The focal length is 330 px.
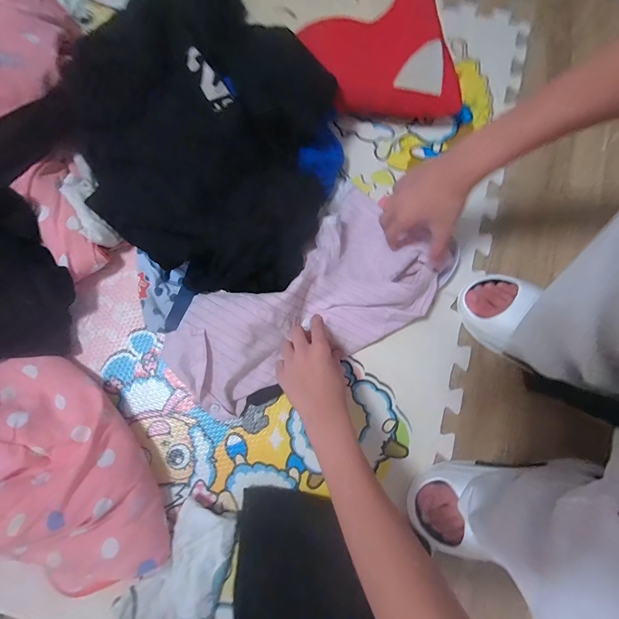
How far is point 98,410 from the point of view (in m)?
0.451

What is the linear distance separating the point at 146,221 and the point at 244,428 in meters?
0.325

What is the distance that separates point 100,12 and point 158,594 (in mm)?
978

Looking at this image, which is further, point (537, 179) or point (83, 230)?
point (537, 179)

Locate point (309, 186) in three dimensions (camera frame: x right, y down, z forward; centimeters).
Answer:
(0.0, -19.1, 51.4)

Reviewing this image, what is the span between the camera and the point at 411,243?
0.493m

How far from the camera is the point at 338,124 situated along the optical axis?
57.7cm

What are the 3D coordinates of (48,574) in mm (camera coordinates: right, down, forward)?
(-339, 344, 428)

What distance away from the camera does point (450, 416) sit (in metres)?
0.481

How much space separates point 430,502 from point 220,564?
0.282 meters

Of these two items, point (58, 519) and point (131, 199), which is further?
point (131, 199)

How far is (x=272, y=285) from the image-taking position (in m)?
0.516

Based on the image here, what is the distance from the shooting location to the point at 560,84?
27.8 centimetres

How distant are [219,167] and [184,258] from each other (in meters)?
0.138

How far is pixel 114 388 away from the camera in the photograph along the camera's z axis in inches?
19.20

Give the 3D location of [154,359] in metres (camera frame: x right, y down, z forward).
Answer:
(-0.236, 0.076, 0.502)

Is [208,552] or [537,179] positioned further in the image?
[537,179]

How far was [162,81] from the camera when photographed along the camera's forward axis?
435 mm

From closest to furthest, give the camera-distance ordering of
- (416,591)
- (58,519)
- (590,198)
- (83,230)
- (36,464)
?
1. (416,591)
2. (58,519)
3. (36,464)
4. (83,230)
5. (590,198)

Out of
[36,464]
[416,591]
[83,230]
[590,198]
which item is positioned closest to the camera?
[416,591]

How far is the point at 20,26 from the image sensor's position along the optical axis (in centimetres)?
47.8

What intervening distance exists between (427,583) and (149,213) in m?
0.519

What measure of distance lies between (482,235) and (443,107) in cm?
22.3
